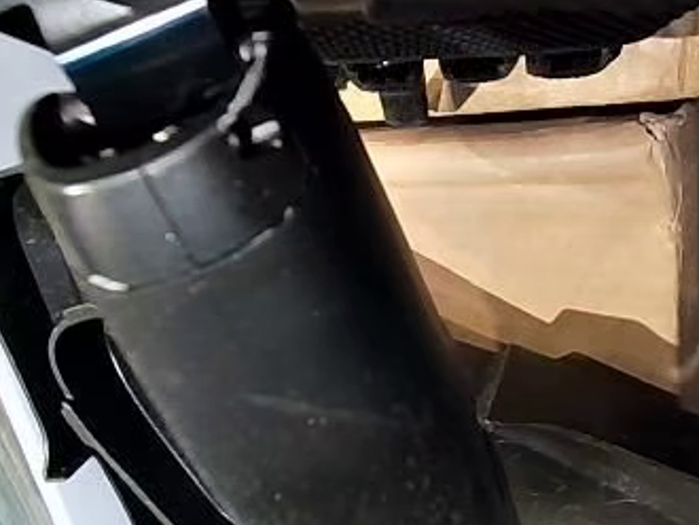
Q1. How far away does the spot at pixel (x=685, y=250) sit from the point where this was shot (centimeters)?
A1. approximately 18.5 cm

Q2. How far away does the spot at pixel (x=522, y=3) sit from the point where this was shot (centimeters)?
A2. approximately 6.4 cm

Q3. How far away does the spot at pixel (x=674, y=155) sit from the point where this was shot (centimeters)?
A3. approximately 17.2 cm

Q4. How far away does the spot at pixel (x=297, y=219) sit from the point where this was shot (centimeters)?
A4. approximately 6.2 cm

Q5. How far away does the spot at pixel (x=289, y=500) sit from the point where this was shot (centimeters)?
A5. approximately 7.4 cm

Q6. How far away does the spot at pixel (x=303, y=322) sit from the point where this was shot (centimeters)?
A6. approximately 6.5 cm

